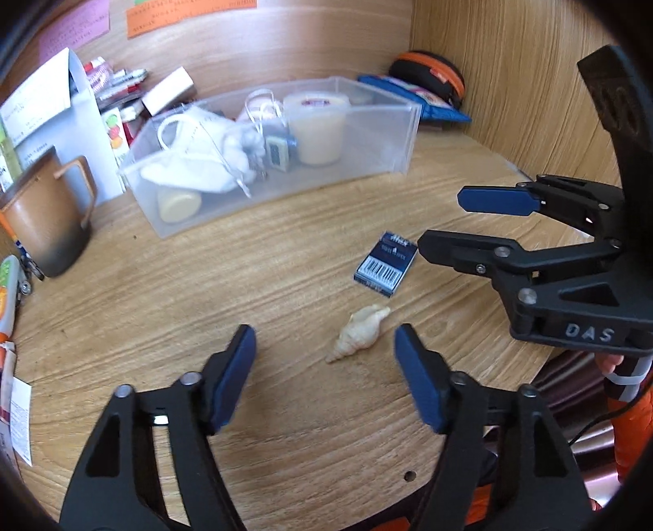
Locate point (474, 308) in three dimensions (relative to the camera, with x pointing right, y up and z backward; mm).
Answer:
(98, -29, -144)

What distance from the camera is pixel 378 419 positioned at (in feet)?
0.340

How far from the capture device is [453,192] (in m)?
0.233

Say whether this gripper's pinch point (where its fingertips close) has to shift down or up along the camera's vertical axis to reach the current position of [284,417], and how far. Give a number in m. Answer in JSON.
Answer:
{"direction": "down", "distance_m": 0.039}

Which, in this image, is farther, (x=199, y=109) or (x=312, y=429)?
(x=199, y=109)

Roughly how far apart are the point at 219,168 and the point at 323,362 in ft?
0.490

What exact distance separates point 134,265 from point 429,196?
27.5 centimetres

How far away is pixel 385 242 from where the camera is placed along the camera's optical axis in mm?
172

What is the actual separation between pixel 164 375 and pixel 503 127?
0.520m

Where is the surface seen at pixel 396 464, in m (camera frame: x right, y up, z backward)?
(0.033, -0.094, -0.087)

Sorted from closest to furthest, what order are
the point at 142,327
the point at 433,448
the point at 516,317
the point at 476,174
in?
the point at 516,317
the point at 433,448
the point at 142,327
the point at 476,174

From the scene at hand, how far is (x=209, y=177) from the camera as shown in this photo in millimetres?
165

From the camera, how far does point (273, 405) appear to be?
108 millimetres

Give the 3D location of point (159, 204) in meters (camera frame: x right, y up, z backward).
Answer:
(-0.127, 0.046, -0.157)

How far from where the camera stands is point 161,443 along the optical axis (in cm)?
8.4

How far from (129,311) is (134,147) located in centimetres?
13.4

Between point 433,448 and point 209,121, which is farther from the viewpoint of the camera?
point 209,121

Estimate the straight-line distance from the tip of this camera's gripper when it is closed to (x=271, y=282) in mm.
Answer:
50

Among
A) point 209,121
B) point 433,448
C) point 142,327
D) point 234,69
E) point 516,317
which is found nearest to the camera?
point 516,317

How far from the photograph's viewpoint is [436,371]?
7.7 cm

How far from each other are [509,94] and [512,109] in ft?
0.090

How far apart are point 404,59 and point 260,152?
0.392 meters

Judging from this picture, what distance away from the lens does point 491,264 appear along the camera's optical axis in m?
0.091

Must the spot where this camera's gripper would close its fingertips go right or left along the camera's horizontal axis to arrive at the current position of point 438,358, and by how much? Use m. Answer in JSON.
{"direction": "right", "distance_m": 0.043}

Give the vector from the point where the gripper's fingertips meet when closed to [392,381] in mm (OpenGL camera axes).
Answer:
(34, -26, 14)

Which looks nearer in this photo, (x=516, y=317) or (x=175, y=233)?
(x=516, y=317)

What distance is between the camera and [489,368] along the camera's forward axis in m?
0.117
